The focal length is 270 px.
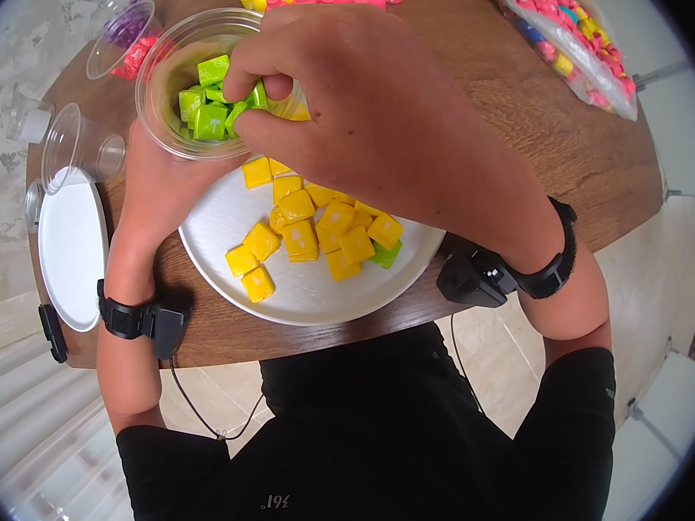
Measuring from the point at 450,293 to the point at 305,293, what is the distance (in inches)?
4.40

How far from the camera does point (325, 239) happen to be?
0.20m

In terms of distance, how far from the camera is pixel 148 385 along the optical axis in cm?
21.3

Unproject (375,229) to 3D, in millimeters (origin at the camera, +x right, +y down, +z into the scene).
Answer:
(20, -22, 192)

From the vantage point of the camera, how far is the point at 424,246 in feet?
0.67

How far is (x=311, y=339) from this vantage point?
0.23m

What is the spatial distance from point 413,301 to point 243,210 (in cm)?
16.3

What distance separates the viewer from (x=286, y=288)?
212mm

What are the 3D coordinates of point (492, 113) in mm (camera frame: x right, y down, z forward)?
(140, -136, 197)

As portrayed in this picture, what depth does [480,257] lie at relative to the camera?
152mm

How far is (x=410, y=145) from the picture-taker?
0.262 ft

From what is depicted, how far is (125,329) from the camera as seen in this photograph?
0.17 meters

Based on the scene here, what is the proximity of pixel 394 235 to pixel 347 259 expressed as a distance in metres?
0.04

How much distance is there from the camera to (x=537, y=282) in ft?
0.43

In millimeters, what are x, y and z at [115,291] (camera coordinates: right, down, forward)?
(-191, 28, 159)
